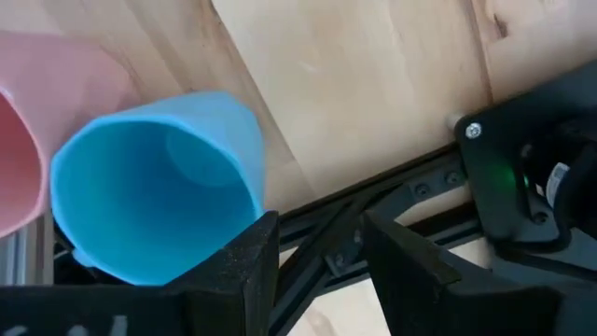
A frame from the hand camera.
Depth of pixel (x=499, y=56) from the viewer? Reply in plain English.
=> Roughly 0.185 m from the viewpoint.
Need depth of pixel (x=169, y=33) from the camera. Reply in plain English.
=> Around 0.183 m.
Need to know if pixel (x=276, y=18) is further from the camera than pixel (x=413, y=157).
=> no
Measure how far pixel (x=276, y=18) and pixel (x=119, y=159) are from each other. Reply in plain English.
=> Around 0.122 m.
